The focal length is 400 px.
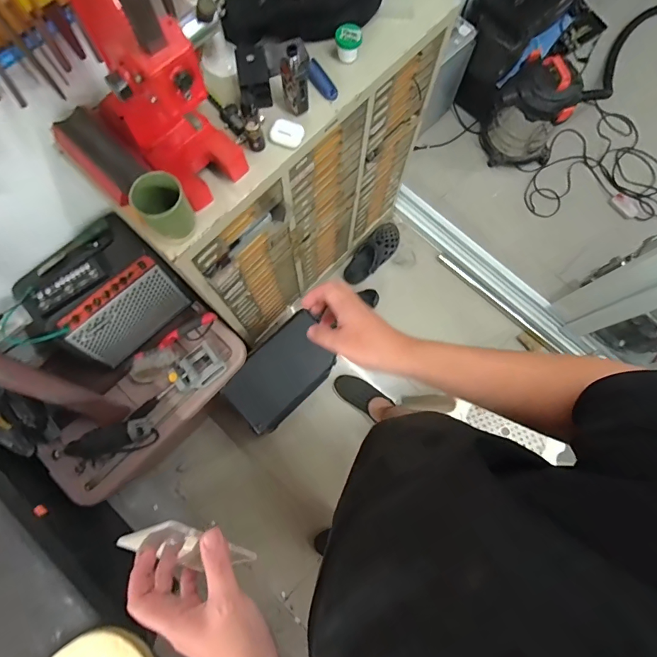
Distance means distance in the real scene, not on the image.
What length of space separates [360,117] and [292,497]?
1.20 m

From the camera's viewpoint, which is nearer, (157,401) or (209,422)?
(157,401)

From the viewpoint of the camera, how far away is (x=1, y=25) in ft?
1.78

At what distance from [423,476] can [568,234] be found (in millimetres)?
1751

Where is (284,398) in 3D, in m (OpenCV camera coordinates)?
(-0.138, 0.217, 1.238)

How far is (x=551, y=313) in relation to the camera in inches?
59.12

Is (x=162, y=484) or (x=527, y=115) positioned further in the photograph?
(x=527, y=115)

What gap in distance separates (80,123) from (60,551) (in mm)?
767

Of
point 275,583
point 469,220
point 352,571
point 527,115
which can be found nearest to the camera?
point 352,571

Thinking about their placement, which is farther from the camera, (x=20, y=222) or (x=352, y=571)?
(x=20, y=222)

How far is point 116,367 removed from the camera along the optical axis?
1126 millimetres

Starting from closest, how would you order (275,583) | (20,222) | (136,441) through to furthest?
(20,222) → (136,441) → (275,583)

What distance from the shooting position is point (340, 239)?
4.486ft

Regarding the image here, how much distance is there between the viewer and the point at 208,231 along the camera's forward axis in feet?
2.35

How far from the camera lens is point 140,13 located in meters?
0.41

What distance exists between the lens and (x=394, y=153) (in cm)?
116.9

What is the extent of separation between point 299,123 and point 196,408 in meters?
0.78

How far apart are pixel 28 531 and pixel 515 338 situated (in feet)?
5.10

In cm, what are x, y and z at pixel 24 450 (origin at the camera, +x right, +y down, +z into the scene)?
(-78.9, 31.7, 103.4)

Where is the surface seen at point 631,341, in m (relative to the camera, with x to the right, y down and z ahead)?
(1.098, 0.048, 1.446)

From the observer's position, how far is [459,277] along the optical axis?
1.61 metres

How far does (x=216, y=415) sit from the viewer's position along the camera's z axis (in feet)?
4.82

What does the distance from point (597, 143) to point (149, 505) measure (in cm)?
243.6
